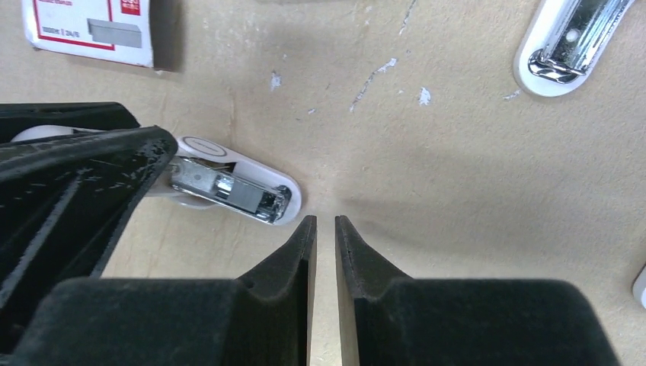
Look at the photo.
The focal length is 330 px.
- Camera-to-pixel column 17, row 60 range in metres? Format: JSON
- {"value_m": 0.187}
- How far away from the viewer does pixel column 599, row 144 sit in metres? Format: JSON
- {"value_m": 0.141}
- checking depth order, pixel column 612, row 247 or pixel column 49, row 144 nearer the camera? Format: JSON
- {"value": "pixel column 49, row 144"}
